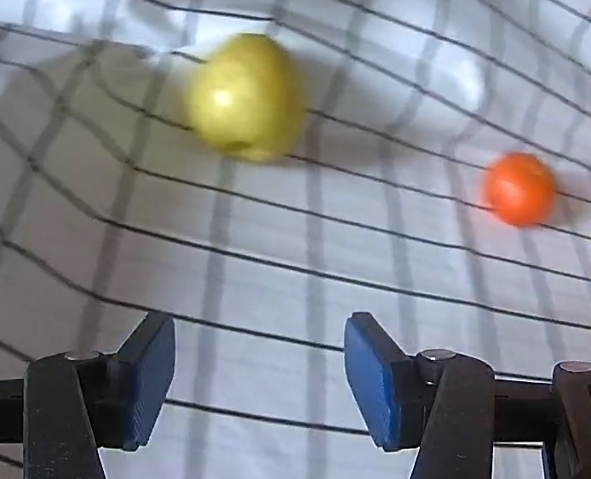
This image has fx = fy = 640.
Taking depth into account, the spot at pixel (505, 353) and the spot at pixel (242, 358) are 14 cm apart.
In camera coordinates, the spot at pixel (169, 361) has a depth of 13 cm.
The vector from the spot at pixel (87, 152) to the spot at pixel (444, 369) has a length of 22 cm.
